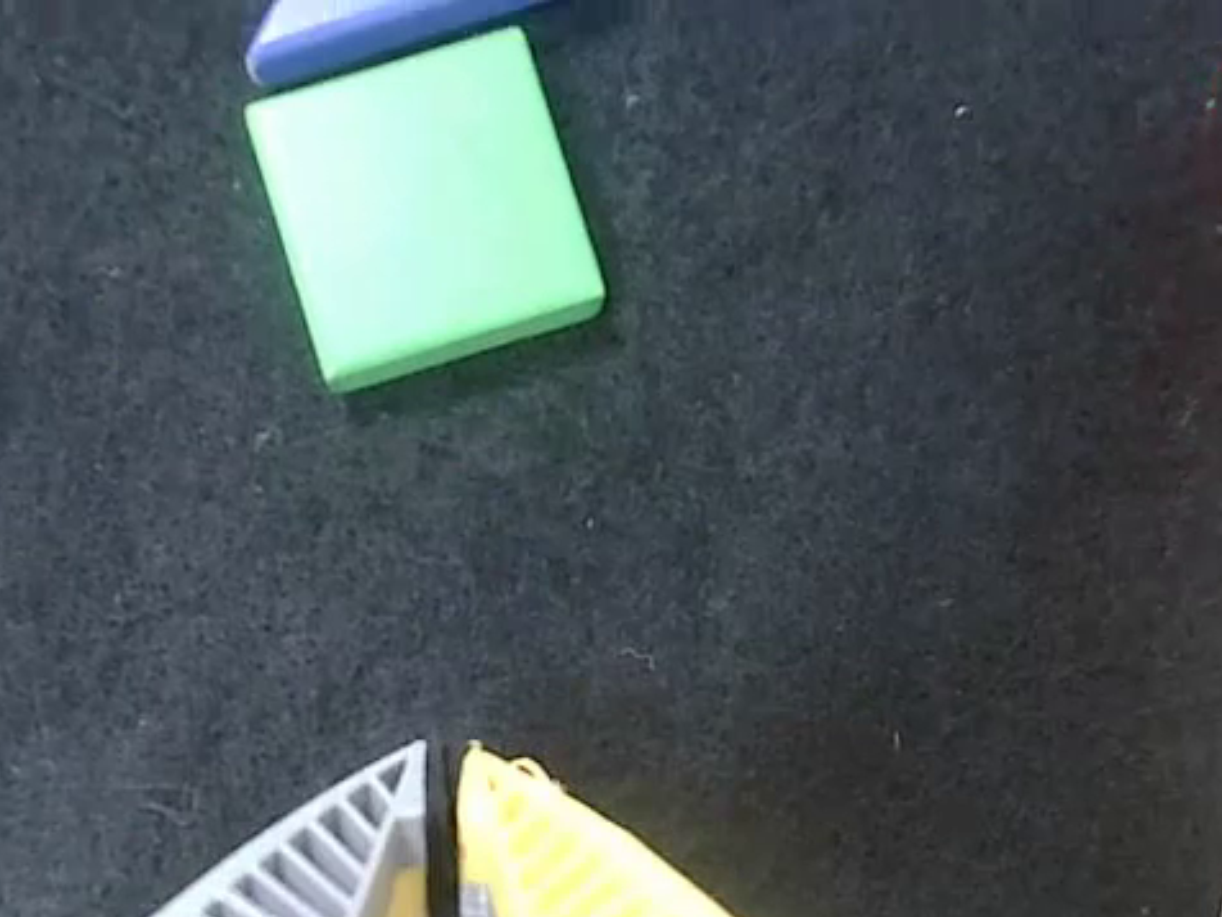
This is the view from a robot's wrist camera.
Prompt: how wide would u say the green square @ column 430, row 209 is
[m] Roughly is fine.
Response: About 0.04 metres

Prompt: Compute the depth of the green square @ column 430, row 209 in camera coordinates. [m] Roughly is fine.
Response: About 0.15 metres

